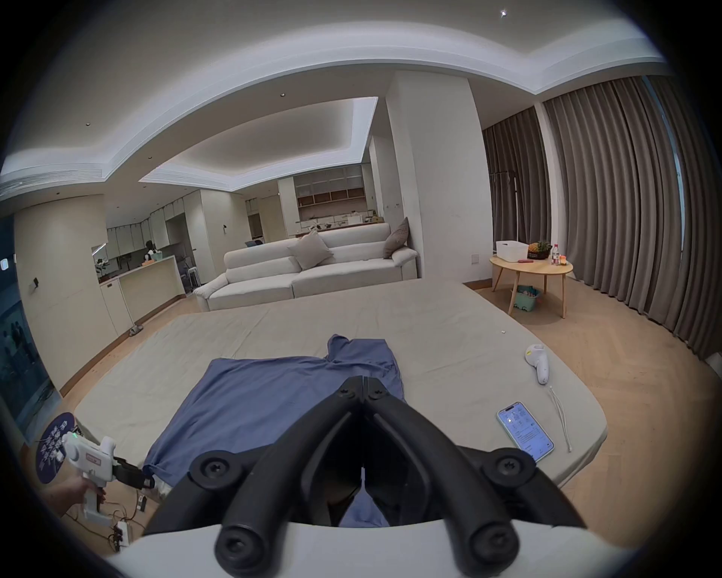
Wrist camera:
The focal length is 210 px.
### In this picture, how far from the camera is point (x=440, y=203)? In centimetres, please.
181

### Could you check which is nearer to the camera, the white controller seen at (x=540, y=364) or point (x=246, y=236)? Write 'unknown' for anything that's not in the picture.
white controller seen at (x=540, y=364)

### Locate a round wooden table and estimate the distance from the camera (centimetres). Write 'unknown' for anything that's not in the picture.
(x=531, y=269), 129 centimetres

### At which pixel can you see a phone, and how far away, in centimetres? Write 'unknown' for anything that's not in the picture.
(x=525, y=430), 29 centimetres

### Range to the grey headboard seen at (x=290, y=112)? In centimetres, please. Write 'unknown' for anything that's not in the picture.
unknown

### how far away is the shirt seen at (x=273, y=394) from the camera in this shot
In centimetres, please. Write 'unknown' for anything that's not in the picture.
52

